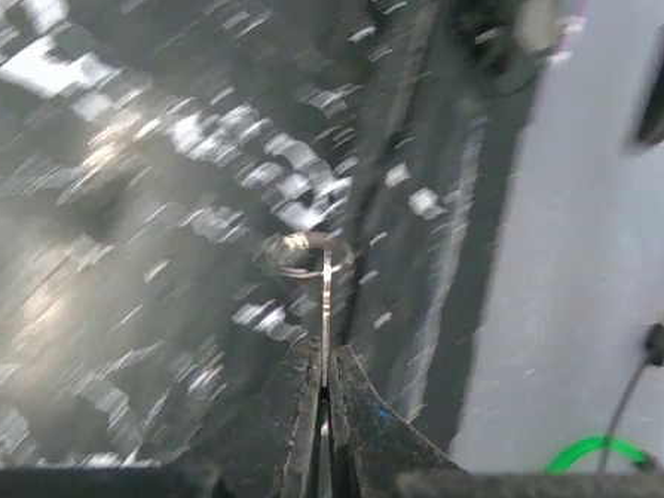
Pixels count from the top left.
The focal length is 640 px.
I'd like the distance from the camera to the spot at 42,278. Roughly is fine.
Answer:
About 29 cm.
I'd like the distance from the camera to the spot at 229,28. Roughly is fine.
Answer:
About 36 cm.
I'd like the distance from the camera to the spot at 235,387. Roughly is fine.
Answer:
About 34 cm.
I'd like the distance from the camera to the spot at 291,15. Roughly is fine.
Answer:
About 39 cm.
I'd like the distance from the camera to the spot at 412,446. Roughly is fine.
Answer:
About 9 cm.
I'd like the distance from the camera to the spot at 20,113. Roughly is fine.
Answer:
About 29 cm.
